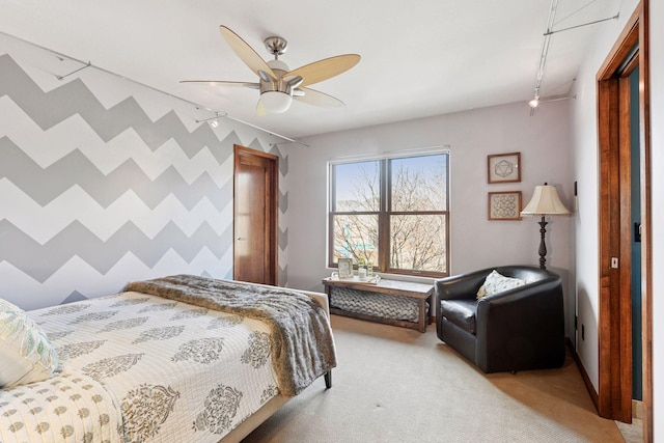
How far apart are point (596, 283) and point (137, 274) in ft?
12.4

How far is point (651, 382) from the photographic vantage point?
4.02 ft

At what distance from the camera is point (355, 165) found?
451 cm

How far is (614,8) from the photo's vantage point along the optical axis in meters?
1.77

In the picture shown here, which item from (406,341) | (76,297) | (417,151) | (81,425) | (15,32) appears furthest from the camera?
(417,151)

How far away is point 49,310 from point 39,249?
0.59m

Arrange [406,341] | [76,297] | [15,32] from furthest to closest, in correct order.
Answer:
[406,341], [76,297], [15,32]

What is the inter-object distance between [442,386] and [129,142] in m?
3.46

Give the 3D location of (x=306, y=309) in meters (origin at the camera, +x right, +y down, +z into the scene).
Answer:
(-0.18, 0.61, 2.15)

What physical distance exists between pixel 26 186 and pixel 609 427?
4.26 metres

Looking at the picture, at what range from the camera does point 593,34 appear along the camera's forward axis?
217 cm

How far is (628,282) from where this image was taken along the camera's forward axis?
190 cm

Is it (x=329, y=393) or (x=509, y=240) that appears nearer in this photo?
(x=329, y=393)

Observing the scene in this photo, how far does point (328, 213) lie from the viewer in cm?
468

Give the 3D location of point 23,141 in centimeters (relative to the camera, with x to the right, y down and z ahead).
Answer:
(-229, -59, 230)

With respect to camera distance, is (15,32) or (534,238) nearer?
(15,32)

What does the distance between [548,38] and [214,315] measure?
9.53 feet

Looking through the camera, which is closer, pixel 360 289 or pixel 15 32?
pixel 15 32

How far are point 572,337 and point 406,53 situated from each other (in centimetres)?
309

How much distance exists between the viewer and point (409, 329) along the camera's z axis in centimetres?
358

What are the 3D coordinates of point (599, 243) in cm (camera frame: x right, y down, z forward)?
(172, 14, 200)

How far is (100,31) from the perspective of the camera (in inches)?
84.3

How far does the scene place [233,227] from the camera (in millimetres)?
4043
